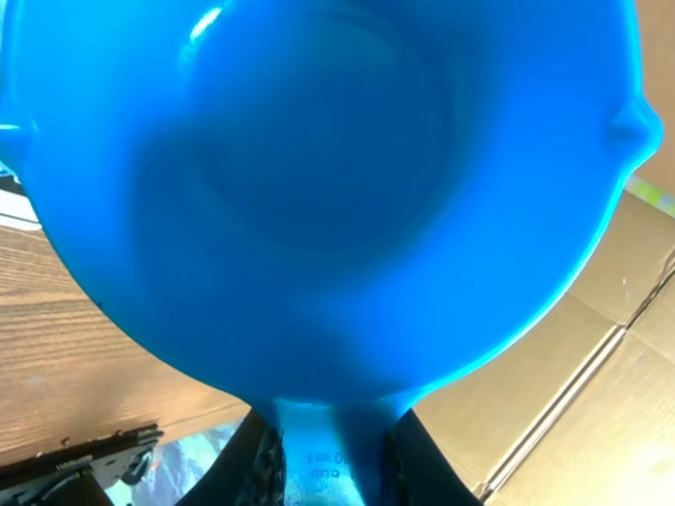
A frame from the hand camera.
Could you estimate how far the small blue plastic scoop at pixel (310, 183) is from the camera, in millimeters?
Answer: Estimated at 106 mm.
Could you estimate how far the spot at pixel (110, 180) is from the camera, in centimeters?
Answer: 8.7 cm or so.
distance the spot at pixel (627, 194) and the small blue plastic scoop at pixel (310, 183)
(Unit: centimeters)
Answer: It comes to 90.1 cm.
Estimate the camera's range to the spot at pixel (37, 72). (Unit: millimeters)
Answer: The camera is 78 mm from the spot at pixel (37, 72).
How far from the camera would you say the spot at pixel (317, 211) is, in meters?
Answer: 0.106 m.
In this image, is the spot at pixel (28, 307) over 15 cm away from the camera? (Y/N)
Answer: Y
